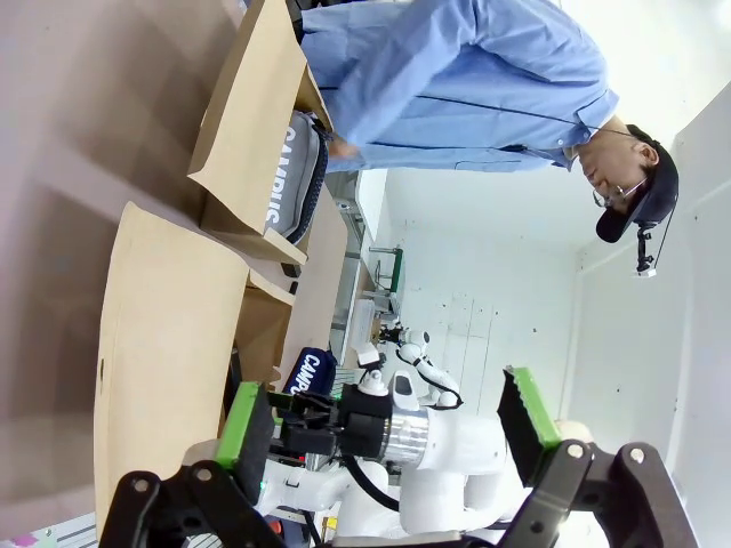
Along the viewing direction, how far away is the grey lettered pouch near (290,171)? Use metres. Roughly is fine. 0.6 meters
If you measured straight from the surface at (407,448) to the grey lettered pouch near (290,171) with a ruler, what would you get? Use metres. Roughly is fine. 0.4 meters
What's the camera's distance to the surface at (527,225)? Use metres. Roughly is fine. 3.5 meters
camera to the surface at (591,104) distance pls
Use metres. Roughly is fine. 0.7 meters
